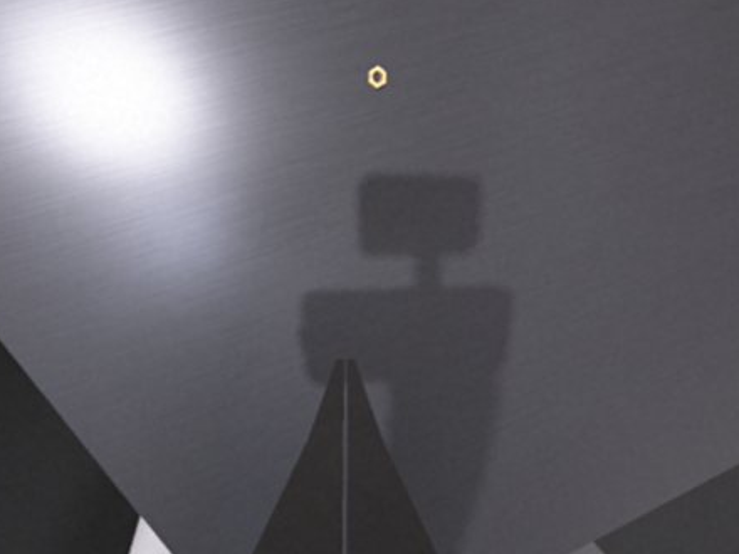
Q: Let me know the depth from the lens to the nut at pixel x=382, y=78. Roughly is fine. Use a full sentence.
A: Looking through the camera, the nut at pixel x=382, y=78 is about 9 inches away.
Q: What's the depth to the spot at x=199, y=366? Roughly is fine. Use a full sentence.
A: The spot at x=199, y=366 appears at a camera distance of 10 inches.
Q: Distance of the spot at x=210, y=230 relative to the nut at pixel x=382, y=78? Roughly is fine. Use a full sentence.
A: The estimated distance from the spot at x=210, y=230 to the nut at pixel x=382, y=78 is 6 inches.
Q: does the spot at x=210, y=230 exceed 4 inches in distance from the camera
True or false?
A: True.
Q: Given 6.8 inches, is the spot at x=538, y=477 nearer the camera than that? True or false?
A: False.
